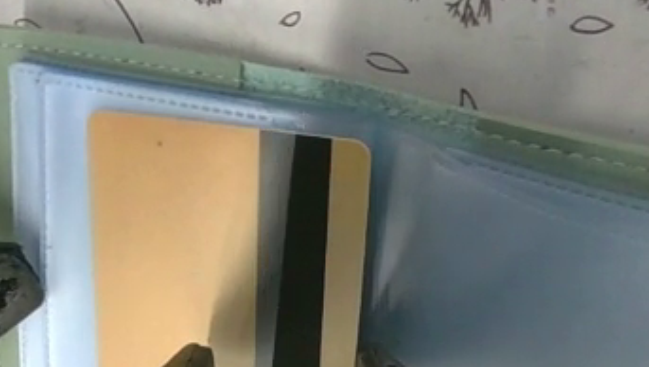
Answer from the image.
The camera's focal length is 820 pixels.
For this image, determine the depth of the spot at pixel (303, 222). Answer in a sentence.
Answer:
Along the camera's viewing axis, the spot at pixel (303, 222) is 14.1 centimeters out.
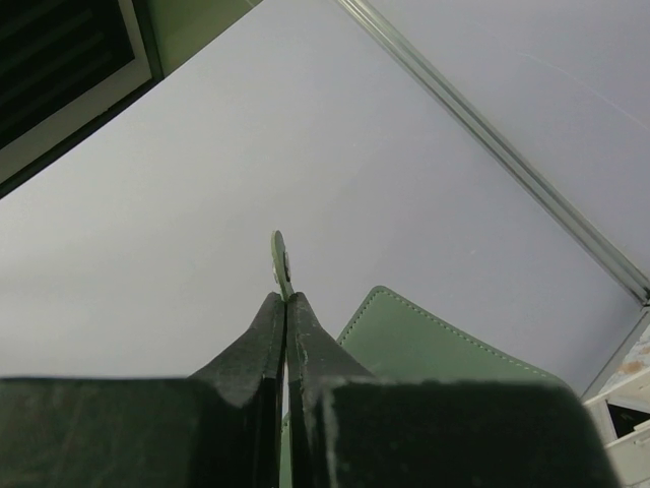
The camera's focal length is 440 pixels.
For this image, determine the depth of the spot at pixel (178, 426). Answer in a sentence.
Answer:
Along the camera's viewing axis, the spot at pixel (178, 426) is 3.1 centimeters out.
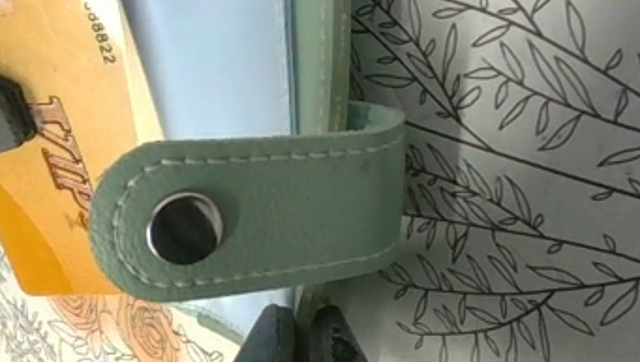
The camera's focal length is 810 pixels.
For this image, determine the depth of the spot at pixel (10, 149). Answer in a sentence.
Answer:
Along the camera's viewing axis, the spot at pixel (10, 149) is 17.6 centimeters out.
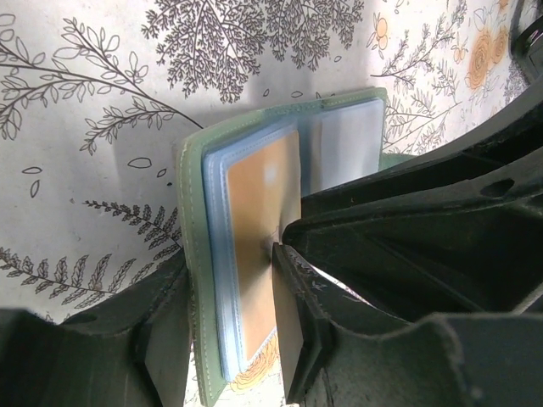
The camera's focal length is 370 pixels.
For this image, determine the depth of the spot at pixel (206, 345). Answer in a sentence.
Answer:
Along the camera's viewing axis, the spot at pixel (206, 345) is 12.9 centimeters out.
